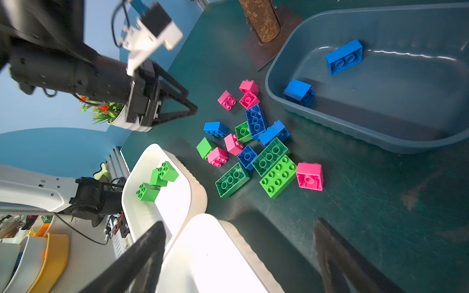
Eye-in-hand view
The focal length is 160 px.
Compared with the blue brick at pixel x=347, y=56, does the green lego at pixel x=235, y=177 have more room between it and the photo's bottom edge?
No
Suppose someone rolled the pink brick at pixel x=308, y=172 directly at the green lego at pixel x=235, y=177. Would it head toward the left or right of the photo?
Left
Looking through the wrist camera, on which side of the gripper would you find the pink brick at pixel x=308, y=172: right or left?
Right
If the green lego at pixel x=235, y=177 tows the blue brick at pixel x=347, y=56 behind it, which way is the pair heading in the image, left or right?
Left
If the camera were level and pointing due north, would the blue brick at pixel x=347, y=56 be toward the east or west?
East
